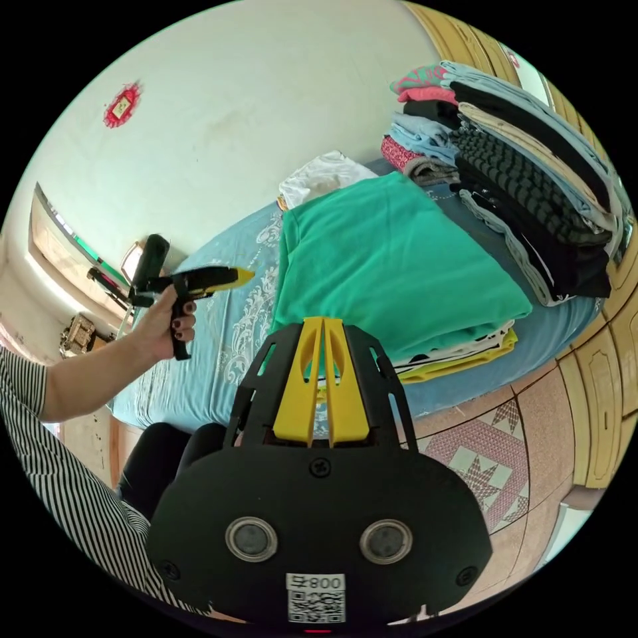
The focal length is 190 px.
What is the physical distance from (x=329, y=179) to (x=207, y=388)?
2.511 feet

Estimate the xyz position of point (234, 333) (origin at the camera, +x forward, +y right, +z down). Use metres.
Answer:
(0.495, -0.248, 0.028)

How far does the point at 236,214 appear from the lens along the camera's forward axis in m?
0.92

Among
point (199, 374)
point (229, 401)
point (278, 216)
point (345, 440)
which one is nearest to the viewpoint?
point (345, 440)

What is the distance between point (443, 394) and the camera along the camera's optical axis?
0.822 feet

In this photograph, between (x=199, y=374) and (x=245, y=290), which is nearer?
(x=199, y=374)

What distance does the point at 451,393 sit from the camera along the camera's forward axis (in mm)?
248

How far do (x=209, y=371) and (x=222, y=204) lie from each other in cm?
93.4

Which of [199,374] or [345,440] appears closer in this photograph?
[345,440]

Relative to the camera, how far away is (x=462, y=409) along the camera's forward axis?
0.62 metres

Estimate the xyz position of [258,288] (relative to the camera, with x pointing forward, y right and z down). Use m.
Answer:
(0.549, -0.195, -0.109)

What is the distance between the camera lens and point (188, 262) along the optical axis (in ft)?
3.25

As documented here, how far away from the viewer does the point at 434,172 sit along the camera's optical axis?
1.414 ft

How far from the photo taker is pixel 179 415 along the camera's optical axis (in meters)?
0.42

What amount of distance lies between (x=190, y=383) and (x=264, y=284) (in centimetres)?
38.4

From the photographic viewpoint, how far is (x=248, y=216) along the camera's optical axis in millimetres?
921

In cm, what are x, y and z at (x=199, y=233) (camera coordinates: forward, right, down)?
(95.7, -78.1, -57.2)

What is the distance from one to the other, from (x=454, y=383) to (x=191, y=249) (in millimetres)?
1490

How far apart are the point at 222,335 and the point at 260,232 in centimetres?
50.5

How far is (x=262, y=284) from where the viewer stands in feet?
1.80

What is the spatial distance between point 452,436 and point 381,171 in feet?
3.92

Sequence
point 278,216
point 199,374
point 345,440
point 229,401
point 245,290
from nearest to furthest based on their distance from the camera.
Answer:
1. point 345,440
2. point 229,401
3. point 199,374
4. point 245,290
5. point 278,216

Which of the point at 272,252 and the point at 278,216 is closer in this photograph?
the point at 272,252
